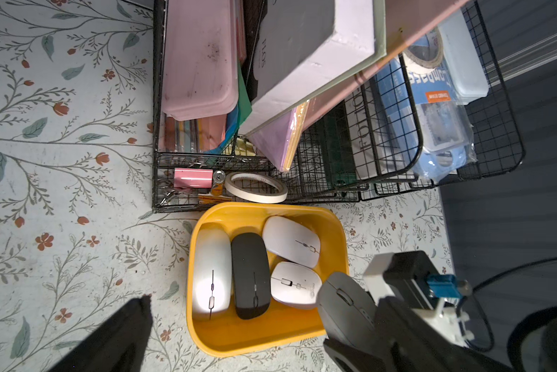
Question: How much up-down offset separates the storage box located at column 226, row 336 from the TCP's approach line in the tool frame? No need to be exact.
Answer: Down by 0.22m.

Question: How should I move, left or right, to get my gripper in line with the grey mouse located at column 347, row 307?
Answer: Right.

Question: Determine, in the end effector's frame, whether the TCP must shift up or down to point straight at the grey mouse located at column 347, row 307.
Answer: Down.

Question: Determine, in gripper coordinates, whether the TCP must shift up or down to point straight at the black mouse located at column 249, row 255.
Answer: Down.

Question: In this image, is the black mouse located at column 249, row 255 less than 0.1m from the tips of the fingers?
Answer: Nope.

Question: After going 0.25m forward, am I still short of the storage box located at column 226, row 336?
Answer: Nope.

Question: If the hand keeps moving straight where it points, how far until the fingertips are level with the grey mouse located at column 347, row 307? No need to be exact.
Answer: 0.10m.

